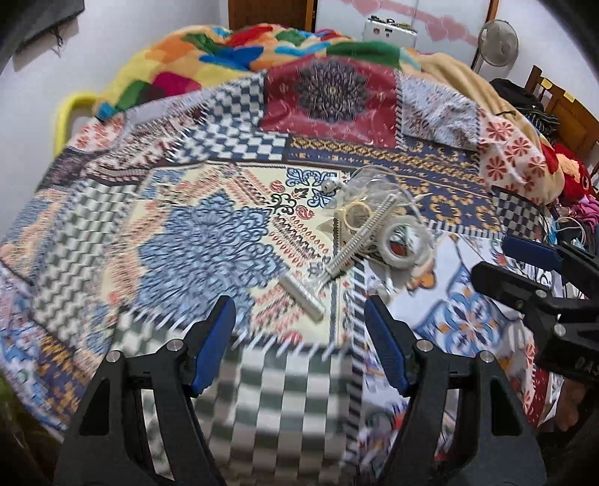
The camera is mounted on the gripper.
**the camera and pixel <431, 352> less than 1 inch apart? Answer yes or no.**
No

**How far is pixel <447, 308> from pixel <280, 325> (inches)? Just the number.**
5.4

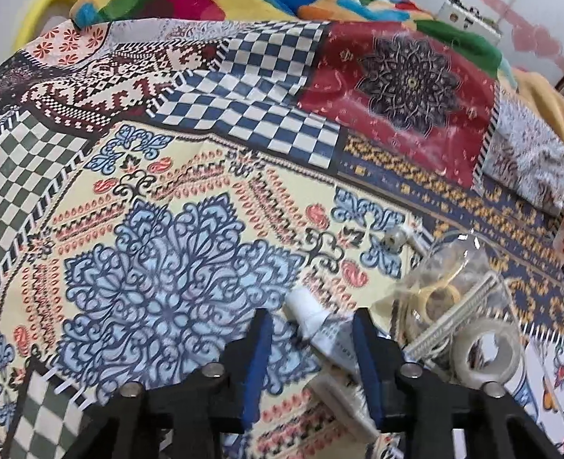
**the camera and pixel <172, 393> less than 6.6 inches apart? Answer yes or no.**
Yes

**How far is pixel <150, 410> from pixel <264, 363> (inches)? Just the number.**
1.8

